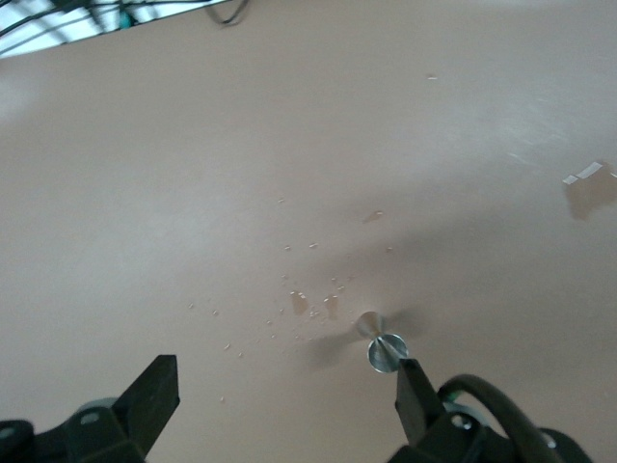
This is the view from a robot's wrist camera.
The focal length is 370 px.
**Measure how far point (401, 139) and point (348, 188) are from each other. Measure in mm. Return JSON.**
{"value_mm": 107}

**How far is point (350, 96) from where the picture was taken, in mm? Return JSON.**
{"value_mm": 542}

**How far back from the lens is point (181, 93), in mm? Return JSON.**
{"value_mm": 527}

